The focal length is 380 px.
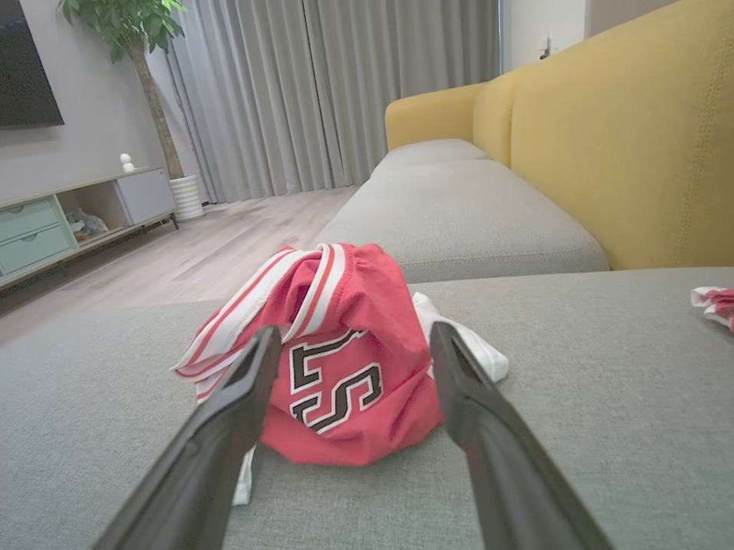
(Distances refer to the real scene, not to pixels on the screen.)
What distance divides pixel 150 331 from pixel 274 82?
3.632 meters

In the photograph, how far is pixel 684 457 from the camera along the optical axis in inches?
7.50

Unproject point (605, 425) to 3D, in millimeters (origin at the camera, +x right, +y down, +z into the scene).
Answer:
(139, 88, 215)

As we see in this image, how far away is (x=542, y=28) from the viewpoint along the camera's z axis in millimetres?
2037

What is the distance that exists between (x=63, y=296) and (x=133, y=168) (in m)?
1.392

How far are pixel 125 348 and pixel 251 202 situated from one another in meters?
3.506

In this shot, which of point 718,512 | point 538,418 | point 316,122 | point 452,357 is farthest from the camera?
point 316,122

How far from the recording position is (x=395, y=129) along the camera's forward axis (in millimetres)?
2900

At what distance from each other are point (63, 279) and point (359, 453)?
265.4 cm

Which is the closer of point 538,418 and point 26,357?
point 538,418

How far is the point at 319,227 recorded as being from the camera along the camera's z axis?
235.2cm

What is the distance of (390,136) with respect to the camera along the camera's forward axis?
2.950 m

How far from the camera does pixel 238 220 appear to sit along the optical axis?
2990 millimetres

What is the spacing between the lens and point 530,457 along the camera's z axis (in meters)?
0.064

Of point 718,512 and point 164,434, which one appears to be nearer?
point 718,512

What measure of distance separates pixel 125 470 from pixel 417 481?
0.630 feet

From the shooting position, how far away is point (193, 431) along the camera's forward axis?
0.226ft

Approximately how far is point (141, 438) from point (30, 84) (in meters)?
2.902

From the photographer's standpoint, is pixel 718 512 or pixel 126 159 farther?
pixel 126 159

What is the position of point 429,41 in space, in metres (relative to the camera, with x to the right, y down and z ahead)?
(0.509, -1.922, 3.251)

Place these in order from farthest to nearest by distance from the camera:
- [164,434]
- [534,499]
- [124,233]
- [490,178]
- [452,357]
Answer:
[124,233], [490,178], [164,434], [452,357], [534,499]

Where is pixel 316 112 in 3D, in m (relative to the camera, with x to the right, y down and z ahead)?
(-0.474, -1.495, 3.572)

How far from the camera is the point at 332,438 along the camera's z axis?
0.656 feet
